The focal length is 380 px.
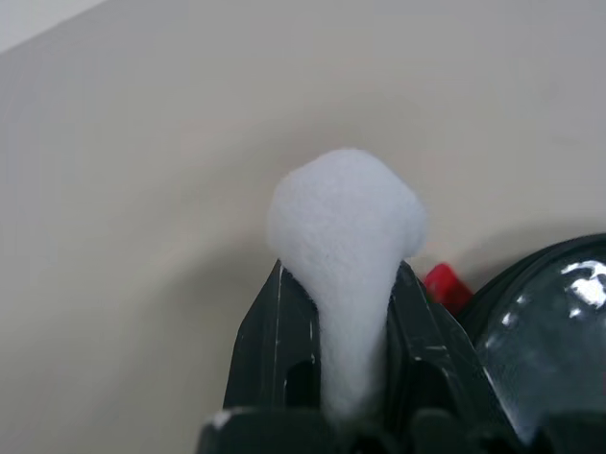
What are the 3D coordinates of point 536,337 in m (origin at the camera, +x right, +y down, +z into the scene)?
(0.077, 0.036, 0.123)

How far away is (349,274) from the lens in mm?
65

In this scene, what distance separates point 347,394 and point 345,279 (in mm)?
20

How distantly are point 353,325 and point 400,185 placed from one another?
0.030m

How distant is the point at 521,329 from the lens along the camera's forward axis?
123 millimetres

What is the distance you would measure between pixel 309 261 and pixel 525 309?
0.314 ft

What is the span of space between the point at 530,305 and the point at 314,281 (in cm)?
9.6

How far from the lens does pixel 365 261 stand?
66mm

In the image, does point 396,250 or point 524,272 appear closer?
point 396,250

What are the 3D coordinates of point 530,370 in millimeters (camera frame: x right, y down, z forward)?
(72, 45, 118)

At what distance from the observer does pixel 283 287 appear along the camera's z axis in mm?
68

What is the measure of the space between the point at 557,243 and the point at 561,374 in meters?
0.046

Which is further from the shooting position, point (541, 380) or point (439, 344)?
point (541, 380)

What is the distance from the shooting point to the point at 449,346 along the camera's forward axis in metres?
0.060

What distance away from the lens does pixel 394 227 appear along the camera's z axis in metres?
0.071

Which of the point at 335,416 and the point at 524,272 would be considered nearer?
the point at 335,416

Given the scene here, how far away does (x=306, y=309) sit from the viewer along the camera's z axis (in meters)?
0.063

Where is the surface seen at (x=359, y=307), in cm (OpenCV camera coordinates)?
(1.0, 1.4, 6.4)

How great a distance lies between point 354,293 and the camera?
0.211 ft

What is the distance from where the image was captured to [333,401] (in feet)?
0.216
